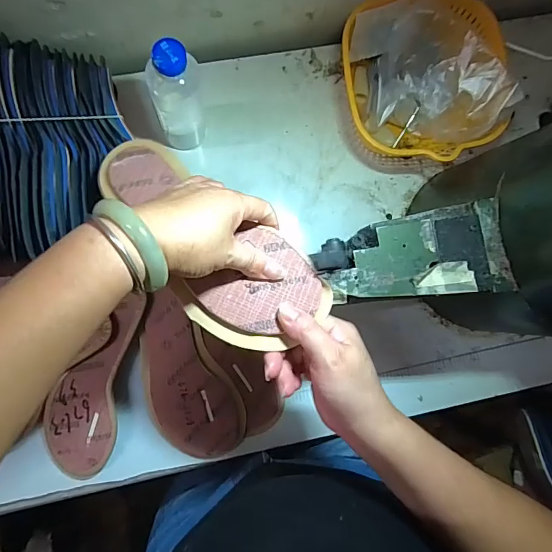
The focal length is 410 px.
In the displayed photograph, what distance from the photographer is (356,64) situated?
0.549m

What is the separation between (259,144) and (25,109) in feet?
0.911

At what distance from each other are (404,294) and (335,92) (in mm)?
335

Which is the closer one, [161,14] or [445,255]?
[445,255]

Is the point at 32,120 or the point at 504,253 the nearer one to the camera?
the point at 504,253

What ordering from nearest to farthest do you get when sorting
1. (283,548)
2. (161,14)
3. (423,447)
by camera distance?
1. (283,548)
2. (423,447)
3. (161,14)

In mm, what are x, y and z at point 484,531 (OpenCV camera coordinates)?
(150, 183, 305)

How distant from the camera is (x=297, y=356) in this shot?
0.366 m

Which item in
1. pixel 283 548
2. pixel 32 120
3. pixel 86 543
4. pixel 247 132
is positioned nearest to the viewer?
pixel 283 548

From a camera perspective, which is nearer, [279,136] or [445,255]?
[445,255]

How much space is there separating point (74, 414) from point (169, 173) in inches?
12.14

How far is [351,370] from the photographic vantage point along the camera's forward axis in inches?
12.59

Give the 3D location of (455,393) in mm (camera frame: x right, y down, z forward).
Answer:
(242, 158, 564)

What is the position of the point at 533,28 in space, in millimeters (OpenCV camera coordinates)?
(377, -363, 604)

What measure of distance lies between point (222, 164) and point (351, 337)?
31.0 cm

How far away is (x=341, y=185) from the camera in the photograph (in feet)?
1.837

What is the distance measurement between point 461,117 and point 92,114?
1.494 feet

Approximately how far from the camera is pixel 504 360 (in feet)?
1.865

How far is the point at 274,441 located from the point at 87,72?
50.8cm

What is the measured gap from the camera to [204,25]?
0.498 metres

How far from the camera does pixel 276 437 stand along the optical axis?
0.534m

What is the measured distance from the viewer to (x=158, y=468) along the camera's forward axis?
1.677 feet

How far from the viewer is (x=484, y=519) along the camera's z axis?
12.12 inches
